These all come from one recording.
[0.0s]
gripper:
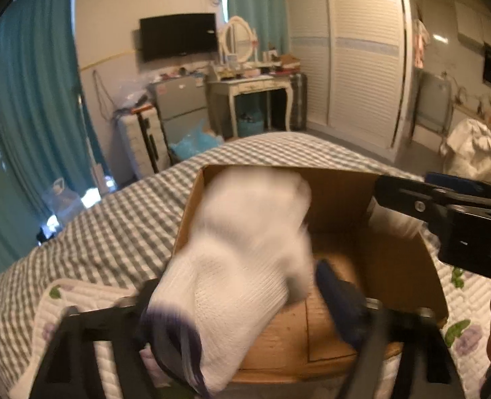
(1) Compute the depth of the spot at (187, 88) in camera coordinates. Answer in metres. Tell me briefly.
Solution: Roughly 1.39 m.
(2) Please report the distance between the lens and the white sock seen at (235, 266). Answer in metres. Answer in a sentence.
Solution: The white sock seen at (235, 266) sits about 0.09 m away.
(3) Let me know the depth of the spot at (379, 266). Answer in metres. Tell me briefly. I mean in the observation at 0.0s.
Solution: Around 0.20 m.
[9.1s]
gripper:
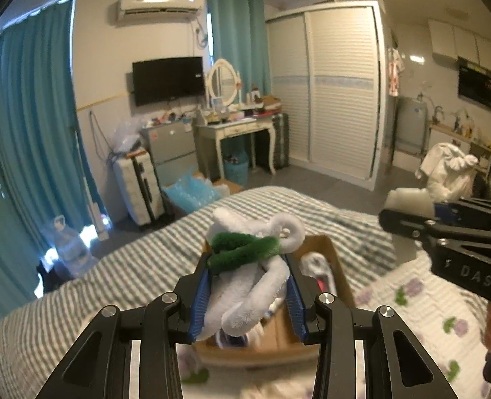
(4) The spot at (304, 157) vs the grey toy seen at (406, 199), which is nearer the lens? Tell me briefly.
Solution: Should be the grey toy seen at (406, 199).
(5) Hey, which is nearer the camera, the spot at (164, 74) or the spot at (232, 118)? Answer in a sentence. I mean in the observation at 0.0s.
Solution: Pretty sure it's the spot at (164, 74).
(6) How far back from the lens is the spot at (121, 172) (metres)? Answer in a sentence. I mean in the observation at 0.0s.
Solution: I'd say 1.68 m.
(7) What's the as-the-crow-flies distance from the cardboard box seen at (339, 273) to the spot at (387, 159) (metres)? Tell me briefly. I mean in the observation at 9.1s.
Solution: Approximately 2.70 m.
